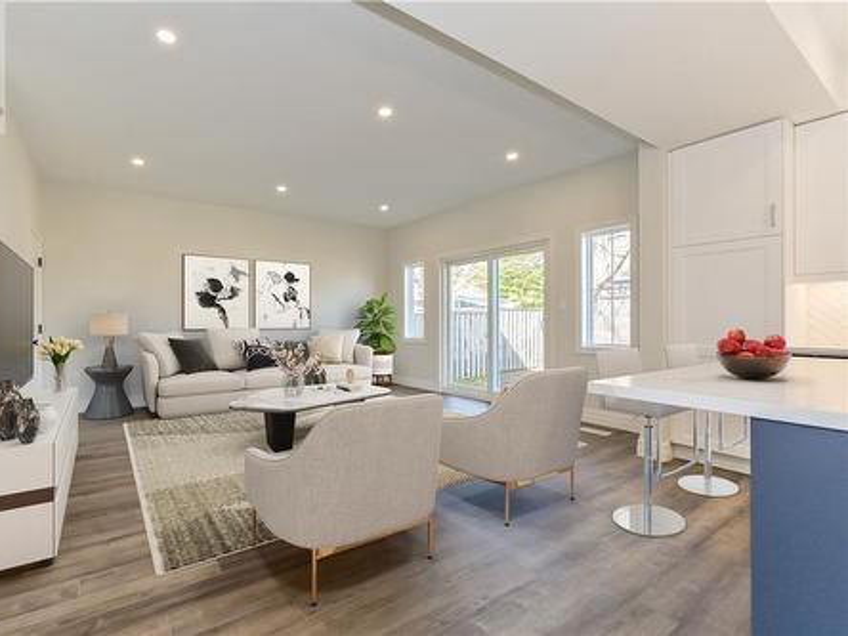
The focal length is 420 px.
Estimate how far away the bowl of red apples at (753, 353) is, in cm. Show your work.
Endpoints: (717, 353), (790, 353)
True size ≈ 27.8 cm
Size in the image = 790 − 717 = 73 px
Distance from the camera = focal length × true size / size in the image = 420 × 27.8 / 73 = 159.9 cm
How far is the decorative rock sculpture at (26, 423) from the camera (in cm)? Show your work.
Endpoints: (28, 397), (27, 443)
True size ≈ 21.3 cm
Size in the image = √((28 − 27)² + (443 − 397)²) = 46 px
Distance from the camera = focal length × true size / size in the image = 420 × 21.3 / 46 = 194.5 cm
